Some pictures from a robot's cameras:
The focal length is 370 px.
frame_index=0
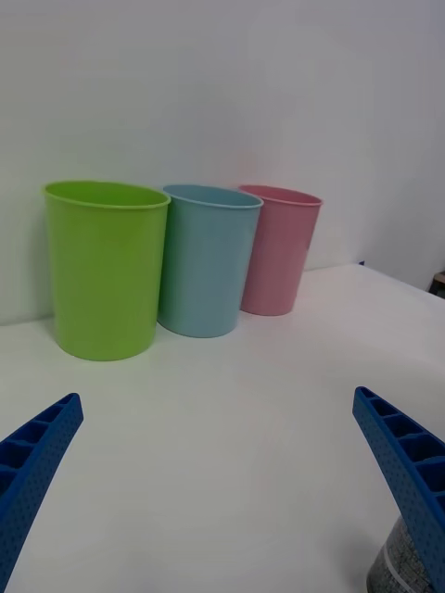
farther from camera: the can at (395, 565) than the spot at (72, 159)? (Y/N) N.
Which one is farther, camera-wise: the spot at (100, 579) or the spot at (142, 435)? The spot at (142, 435).
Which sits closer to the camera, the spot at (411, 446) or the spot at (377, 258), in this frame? The spot at (411, 446).
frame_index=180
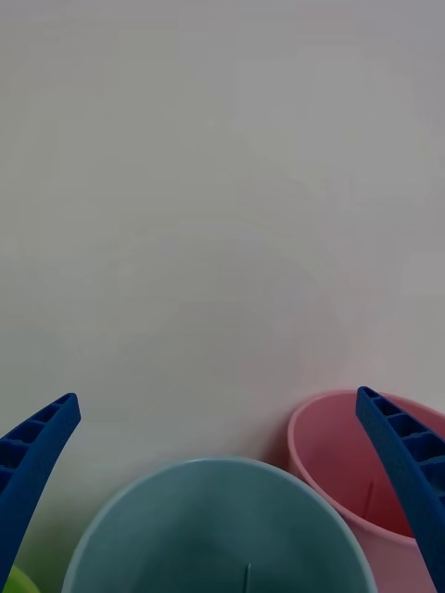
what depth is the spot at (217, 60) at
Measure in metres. 0.209 m.
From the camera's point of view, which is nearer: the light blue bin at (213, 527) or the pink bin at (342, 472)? The light blue bin.
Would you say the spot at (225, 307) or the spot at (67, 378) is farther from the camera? The spot at (225, 307).
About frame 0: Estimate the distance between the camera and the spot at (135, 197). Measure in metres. 0.558 m.
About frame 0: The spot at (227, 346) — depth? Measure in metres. 0.599 m.
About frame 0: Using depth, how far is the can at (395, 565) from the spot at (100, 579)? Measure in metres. 0.220 m.
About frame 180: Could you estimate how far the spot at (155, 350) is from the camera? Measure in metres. 0.247 m.
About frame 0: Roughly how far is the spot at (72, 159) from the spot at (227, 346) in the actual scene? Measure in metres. 0.369 m.
